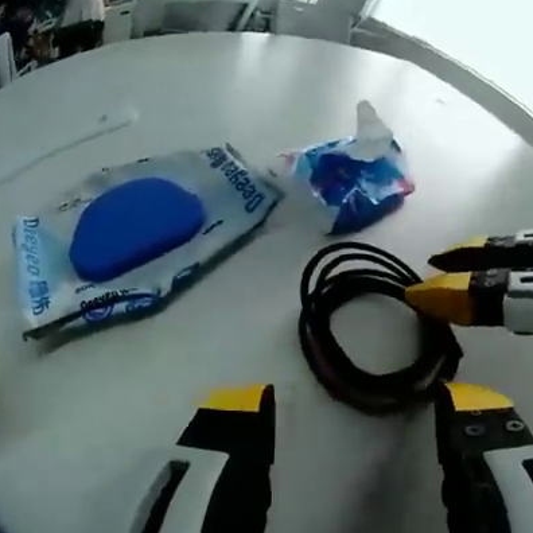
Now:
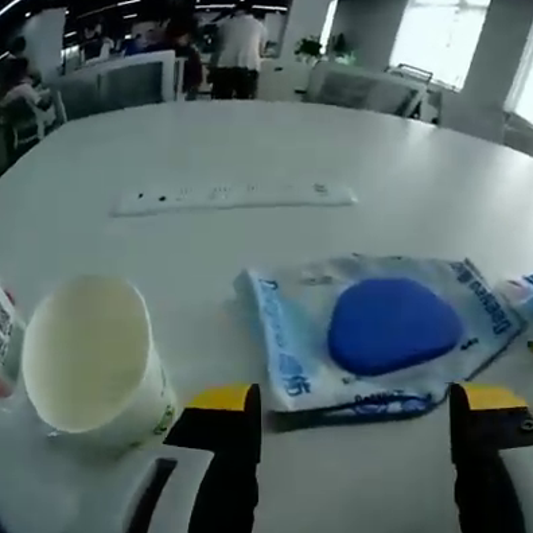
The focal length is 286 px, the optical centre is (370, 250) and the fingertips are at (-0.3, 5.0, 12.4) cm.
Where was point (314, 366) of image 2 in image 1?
[57, 284]
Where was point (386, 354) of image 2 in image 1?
[120, 256]
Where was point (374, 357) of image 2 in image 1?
[108, 261]
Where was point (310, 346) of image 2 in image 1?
[57, 267]
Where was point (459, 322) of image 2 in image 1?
[203, 207]
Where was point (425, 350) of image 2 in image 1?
[159, 243]
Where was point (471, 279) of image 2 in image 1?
[225, 161]
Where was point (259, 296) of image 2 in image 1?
[19, 236]
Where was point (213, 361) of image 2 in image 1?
[5, 310]
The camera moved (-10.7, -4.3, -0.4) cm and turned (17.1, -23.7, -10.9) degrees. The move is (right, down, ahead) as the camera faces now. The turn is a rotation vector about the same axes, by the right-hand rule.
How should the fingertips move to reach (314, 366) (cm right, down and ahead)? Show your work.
Same point in image 1: (57, 284)
Lens distortion: too large to triangulate
Estimated depth ≈ 16.1 cm
Right of the camera ≈ -3.4 cm
Down from the camera ≈ 7.0 cm
Offset = (right, down, depth) - fingertips = (-3.4, 7.0, 16.1) - (-0.3, 5.0, 12.4) = (-3.1, 2.0, 3.7) cm
Between the fingers? no
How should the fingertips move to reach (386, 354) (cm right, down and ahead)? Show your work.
Same point in image 1: (120, 256)
Lens distortion: too large to triangulate
Estimated depth ≈ 17.9 cm
Right of the camera ≈ 1.1 cm
Down from the camera ≈ 6.9 cm
Offset = (right, down, depth) - fingertips = (1.1, 6.9, 17.9) - (-0.3, 5.0, 12.4) = (1.4, 1.9, 5.5) cm
Between the fingers? no
